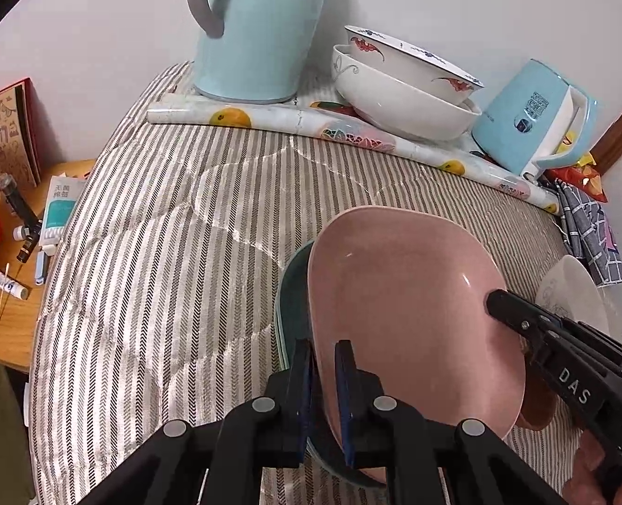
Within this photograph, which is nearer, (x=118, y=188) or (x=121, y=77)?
(x=118, y=188)

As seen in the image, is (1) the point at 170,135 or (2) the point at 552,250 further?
(2) the point at 552,250

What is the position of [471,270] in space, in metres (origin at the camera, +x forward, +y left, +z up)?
(0.166, -0.105, -0.010)

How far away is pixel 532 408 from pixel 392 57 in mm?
335

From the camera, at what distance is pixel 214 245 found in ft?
0.59

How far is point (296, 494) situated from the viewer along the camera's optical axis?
0.11 metres

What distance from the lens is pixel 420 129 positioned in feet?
0.87

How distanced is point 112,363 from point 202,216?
0.376 ft

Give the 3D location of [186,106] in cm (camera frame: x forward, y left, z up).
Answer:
(22.6, 11.7, 13.9)

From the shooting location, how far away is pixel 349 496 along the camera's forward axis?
0.381ft

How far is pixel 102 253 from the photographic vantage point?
0.16 metres

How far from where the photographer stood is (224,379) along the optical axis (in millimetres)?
140

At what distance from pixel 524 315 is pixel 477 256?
4.9 cm

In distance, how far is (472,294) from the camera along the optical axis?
0.17 meters

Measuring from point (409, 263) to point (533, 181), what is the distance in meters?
0.35

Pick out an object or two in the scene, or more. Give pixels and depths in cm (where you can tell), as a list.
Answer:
- pink plate (401, 306): 15.4 cm
- teal plate (289, 306)
- striped bed (163, 255): 16.8 cm

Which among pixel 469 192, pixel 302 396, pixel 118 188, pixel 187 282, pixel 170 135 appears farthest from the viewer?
pixel 469 192

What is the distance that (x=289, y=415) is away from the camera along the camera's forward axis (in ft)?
0.23
